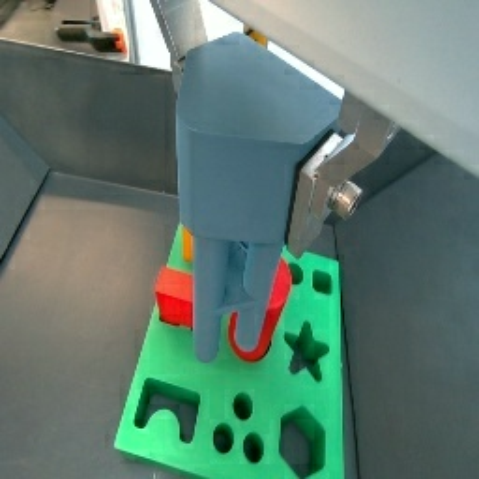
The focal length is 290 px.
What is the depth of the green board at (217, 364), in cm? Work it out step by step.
Physical span ≈ 23.0 cm
Opposite edges: (139, 364), (339, 364)
Span in the image = 339 - 139 = 200 px
Distance from the camera = focal length × physical span / span in the image = 290 × 23.0 / 200 = 33.4 cm
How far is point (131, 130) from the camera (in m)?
0.450
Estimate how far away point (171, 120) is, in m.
0.440
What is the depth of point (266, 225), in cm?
13.4
